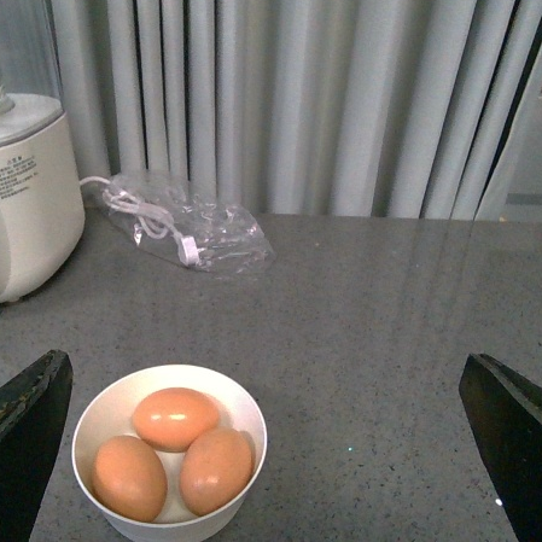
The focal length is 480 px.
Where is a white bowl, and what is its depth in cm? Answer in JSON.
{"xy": [106, 415], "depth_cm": 32.2}
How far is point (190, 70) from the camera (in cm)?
58.8
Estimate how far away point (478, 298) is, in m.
0.508
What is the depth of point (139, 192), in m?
0.638
